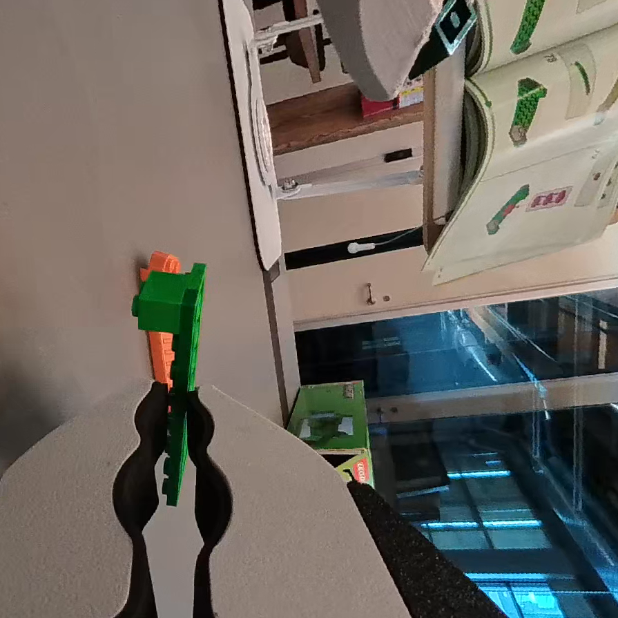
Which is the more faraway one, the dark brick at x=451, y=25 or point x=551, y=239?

point x=551, y=239

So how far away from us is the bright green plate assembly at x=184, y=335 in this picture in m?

0.126

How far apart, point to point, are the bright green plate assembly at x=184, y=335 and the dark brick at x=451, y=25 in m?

0.086

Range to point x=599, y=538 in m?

5.066

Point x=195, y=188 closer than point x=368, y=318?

Yep.

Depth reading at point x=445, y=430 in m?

4.860

